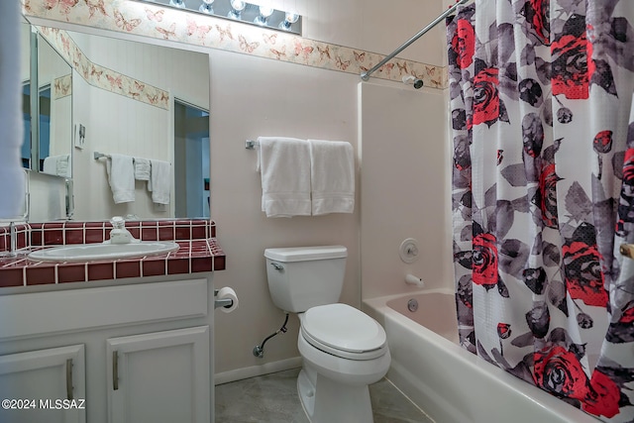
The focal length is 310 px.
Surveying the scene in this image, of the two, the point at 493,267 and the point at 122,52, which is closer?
the point at 493,267

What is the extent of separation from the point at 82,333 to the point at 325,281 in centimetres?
108

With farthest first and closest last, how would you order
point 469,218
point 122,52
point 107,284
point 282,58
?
1. point 282,58
2. point 122,52
3. point 469,218
4. point 107,284

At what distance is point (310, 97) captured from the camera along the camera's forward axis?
1.89m

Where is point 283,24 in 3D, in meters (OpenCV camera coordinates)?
(-0.19, -1.08, 1.78)

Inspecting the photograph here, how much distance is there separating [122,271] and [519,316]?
4.12 feet

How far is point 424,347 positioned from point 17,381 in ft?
4.84

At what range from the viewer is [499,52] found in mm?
1040

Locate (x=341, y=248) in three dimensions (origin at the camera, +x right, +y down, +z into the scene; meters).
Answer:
(0.14, 0.21, 1.76)

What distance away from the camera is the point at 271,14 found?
1756 mm

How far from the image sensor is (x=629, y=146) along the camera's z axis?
0.72 metres

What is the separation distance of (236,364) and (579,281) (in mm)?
1631

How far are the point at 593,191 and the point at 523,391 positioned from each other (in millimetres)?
673

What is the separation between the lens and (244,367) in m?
1.77

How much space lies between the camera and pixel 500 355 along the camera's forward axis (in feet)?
3.49

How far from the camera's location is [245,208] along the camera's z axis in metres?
1.75

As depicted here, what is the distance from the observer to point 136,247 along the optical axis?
130cm

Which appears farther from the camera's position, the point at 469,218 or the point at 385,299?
the point at 385,299

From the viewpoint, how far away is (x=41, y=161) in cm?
132

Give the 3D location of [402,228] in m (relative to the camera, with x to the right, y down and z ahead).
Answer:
(0.59, 0.12, 2.12)

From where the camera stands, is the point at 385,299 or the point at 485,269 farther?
the point at 385,299

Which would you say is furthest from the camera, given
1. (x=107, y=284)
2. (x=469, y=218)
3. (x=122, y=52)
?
(x=122, y=52)

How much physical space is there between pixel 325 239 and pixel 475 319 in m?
0.98
